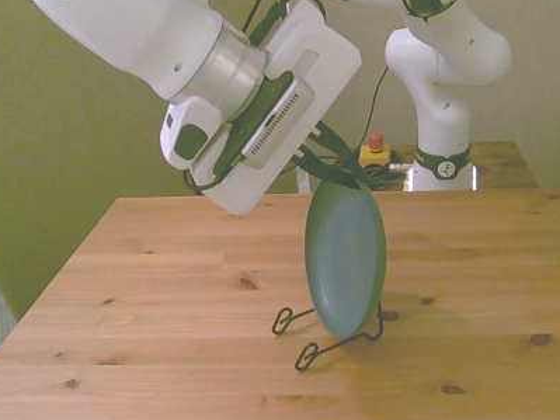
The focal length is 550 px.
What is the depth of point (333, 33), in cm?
49.7
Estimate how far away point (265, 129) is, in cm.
51.6
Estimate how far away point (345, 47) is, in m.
0.508
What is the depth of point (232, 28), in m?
0.463
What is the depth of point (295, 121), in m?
0.523
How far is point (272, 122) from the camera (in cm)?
51.5
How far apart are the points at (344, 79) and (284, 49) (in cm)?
6.5
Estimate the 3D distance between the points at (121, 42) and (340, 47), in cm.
18.7
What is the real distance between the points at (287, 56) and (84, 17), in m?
0.162
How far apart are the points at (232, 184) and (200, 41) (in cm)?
14.0
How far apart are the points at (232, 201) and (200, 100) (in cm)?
11.3
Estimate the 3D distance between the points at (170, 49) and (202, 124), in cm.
6.7
